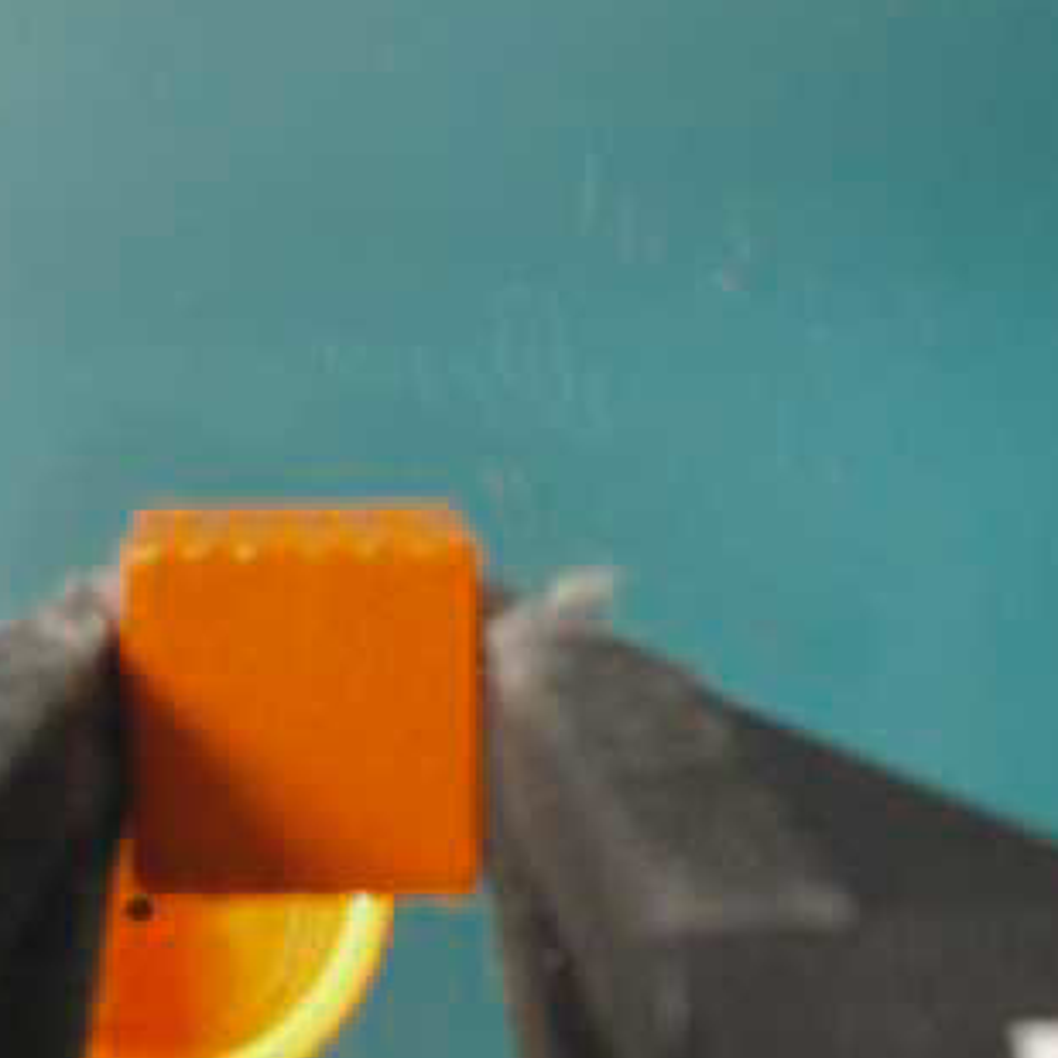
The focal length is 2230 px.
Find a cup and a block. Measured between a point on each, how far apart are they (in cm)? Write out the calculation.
Cup: pixel (237, 984), depth ~ 28.2 cm
Block: pixel (299, 696), depth ~ 13.8 cm
Offset in the image plane ~ 4.7 cm
Depth offset = 28.2 - 13.8 = 14.4 cm
Straight-line distance = sqrt(offset in the image plane**2 + depth offset**2) = sqrt(4.7**2 + 14.4**2) = 15.1 cm
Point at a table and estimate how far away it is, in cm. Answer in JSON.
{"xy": [888, 101], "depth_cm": 34.8}
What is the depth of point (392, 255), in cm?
33.5
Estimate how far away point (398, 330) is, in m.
0.33
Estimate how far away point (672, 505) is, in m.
0.33
